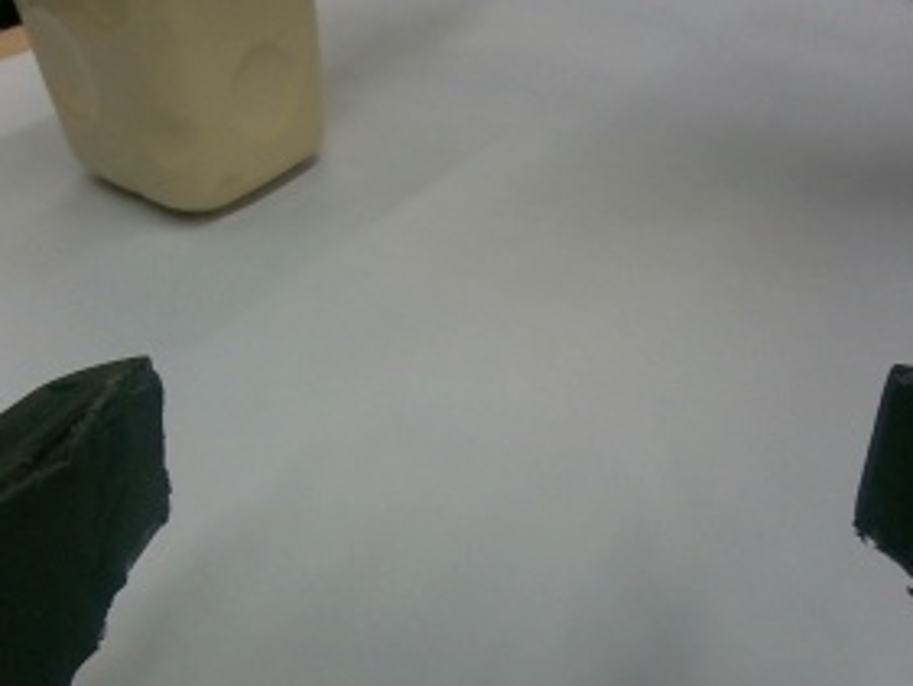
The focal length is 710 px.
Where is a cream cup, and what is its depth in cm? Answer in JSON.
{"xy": [183, 76], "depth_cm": 22.6}
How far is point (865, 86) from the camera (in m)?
0.380
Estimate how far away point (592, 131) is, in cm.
33.2
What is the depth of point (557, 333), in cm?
22.9
